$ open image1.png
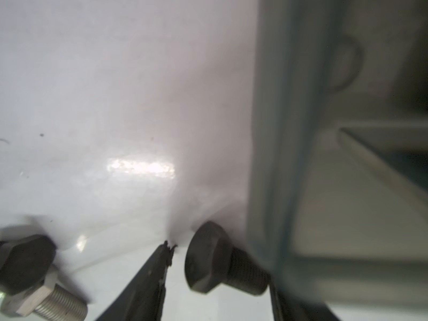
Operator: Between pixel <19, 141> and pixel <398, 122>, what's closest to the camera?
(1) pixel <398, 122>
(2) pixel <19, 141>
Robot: 1
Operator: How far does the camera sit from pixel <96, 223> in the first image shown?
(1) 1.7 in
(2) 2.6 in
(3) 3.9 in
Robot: 3
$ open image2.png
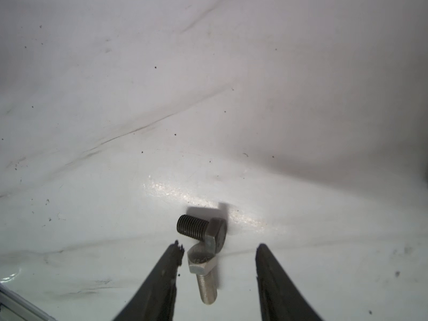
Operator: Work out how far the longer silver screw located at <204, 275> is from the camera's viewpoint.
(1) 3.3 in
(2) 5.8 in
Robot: 2
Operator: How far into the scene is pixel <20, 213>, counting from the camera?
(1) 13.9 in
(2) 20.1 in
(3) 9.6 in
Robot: 3
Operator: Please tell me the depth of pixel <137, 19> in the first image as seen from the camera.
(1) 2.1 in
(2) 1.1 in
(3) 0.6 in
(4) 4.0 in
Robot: 1
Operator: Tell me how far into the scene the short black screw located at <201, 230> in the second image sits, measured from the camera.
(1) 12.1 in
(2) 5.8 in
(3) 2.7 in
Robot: 2
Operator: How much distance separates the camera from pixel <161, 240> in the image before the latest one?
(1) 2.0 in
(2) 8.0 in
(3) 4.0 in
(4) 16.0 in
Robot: 3
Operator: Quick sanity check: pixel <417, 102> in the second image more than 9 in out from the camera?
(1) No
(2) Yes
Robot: 1
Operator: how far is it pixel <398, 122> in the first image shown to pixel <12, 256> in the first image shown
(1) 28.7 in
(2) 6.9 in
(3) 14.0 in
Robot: 2
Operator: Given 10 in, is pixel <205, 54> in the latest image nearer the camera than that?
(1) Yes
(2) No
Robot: 1
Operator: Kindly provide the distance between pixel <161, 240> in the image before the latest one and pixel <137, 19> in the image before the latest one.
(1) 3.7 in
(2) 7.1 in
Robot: 1
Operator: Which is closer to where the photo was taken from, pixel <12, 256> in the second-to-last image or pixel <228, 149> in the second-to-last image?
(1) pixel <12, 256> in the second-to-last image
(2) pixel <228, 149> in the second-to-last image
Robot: 2
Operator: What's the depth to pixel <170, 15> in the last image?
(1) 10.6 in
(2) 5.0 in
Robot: 2
